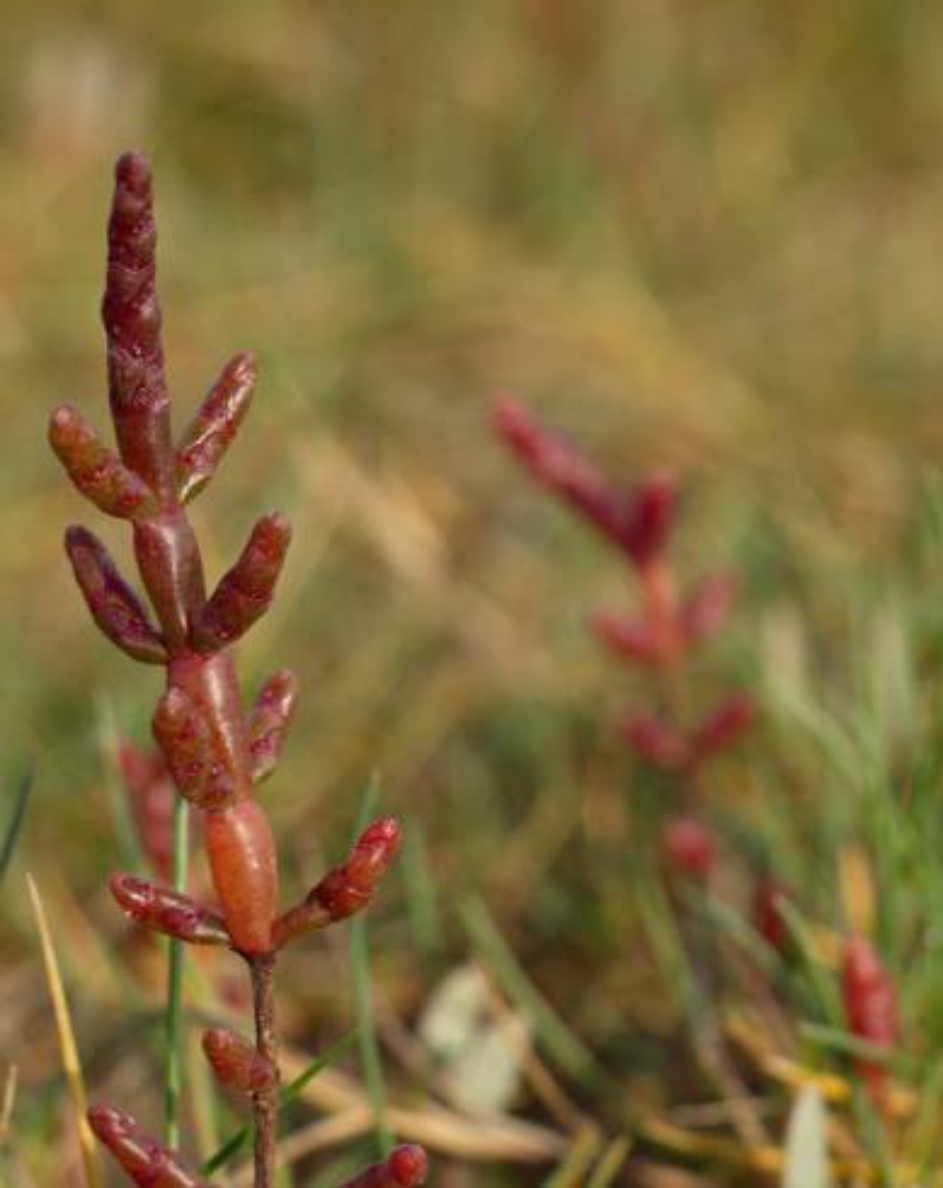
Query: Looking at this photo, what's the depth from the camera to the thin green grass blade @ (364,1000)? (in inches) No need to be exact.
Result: 6
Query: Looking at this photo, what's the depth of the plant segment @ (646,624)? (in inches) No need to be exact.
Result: 7
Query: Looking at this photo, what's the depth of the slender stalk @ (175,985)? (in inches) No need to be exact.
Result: 5
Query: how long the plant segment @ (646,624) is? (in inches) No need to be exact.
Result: 1
